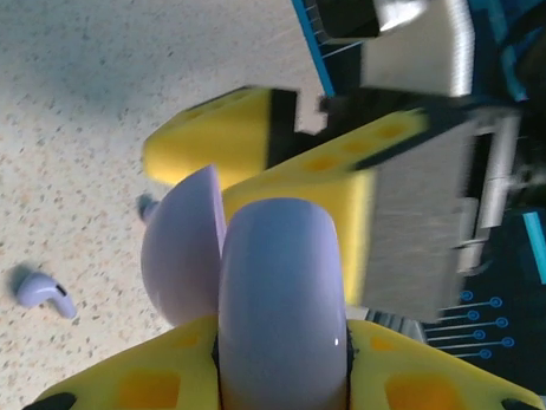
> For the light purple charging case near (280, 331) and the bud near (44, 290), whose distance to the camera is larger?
The bud
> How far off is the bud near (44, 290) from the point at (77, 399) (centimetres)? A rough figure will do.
17cm
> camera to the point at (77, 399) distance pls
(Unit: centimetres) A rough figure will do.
7cm
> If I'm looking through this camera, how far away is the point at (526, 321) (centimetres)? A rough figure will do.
70cm
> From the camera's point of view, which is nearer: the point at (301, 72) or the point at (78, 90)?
The point at (78, 90)
